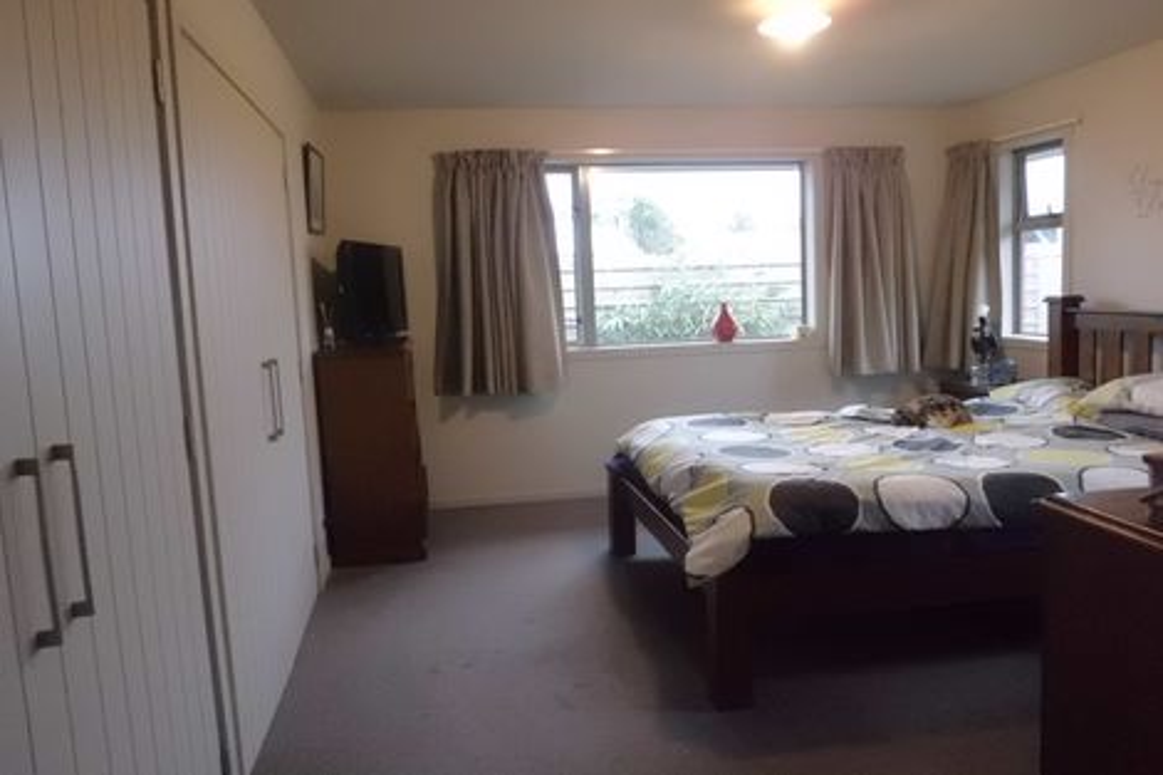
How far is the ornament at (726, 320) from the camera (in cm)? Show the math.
Edge pixels: (725, 302), (725, 342)
Actual size ≈ 26.1 cm
Size in pixels = 342 - 302 = 40 px
Focal length ≈ 840 px
Distance = focal length · actual size / size in pixels = 840 · 26.1 / 40 = 548.1 cm
